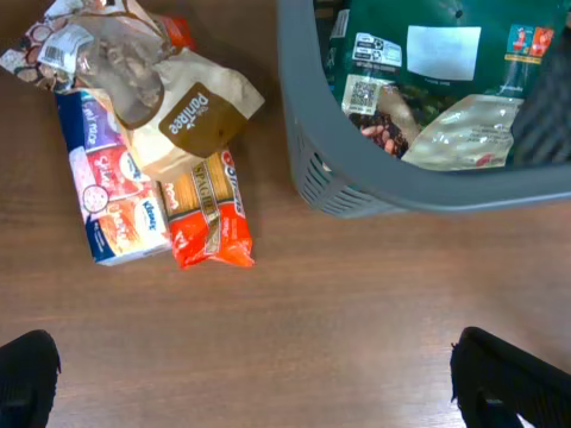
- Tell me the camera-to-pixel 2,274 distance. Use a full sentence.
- The camera sees pixel 2,274 at a depth of 0.390 metres.
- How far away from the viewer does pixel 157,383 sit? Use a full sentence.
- Looking through the camera, pixel 157,383 is about 0.388 metres away.
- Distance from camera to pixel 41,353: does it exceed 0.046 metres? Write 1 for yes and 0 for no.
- 1
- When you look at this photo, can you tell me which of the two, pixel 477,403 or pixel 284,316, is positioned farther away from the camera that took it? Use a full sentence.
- Depth comparison of pixel 477,403 and pixel 284,316: the farther is pixel 284,316.
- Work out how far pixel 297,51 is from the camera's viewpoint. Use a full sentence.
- From where the picture was taken, pixel 297,51 is about 0.161 metres away.
